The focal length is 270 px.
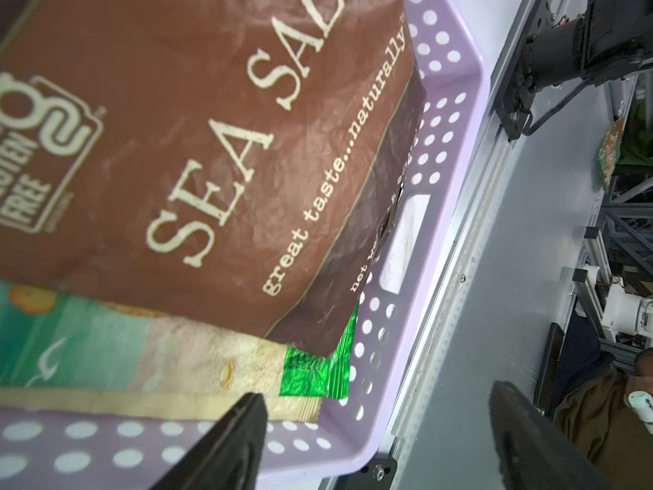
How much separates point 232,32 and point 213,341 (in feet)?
0.385

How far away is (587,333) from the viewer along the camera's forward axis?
703 mm

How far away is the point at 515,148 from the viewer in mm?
365

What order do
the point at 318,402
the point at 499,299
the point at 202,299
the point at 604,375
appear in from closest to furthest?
the point at 202,299 → the point at 318,402 → the point at 499,299 → the point at 604,375

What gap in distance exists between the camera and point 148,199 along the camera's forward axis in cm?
9.8

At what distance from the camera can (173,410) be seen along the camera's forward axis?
5.13 inches

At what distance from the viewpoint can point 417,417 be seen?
12.45 inches

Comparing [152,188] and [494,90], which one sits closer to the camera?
[152,188]

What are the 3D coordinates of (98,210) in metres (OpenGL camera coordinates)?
(-0.068, 0.010, -0.094)

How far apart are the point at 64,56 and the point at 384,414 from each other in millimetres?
191

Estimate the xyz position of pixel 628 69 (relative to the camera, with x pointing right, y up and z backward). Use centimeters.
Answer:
(32.6, 17.9, -25.7)

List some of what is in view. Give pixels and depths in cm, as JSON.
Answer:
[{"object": "Kettle bag", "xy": [168, 148], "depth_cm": 9.8}]

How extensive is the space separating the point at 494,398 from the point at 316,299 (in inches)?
3.46

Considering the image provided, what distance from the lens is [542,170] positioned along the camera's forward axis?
42.0cm

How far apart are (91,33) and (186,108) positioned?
2.6cm

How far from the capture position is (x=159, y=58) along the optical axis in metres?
0.095

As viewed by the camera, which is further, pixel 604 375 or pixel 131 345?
pixel 604 375

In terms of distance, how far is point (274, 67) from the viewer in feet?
0.358
